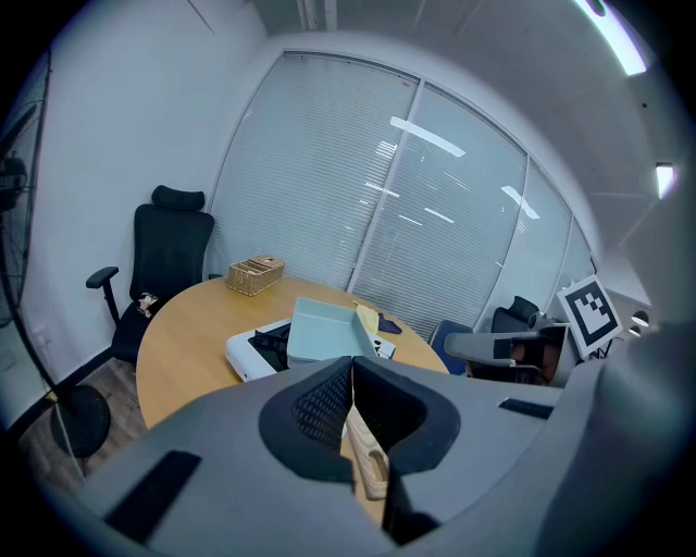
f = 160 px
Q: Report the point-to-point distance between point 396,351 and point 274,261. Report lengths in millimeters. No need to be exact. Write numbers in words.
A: six hundred fifty millimetres
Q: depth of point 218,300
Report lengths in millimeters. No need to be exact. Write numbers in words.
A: four hundred forty-six millimetres
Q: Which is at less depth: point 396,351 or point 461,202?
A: point 396,351
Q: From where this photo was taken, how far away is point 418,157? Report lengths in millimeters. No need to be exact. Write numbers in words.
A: eight hundred one millimetres
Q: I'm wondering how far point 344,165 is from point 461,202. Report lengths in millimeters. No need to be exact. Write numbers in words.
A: seven hundred fifty millimetres
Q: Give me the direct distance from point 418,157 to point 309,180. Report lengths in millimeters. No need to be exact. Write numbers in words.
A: six hundred fifty-four millimetres
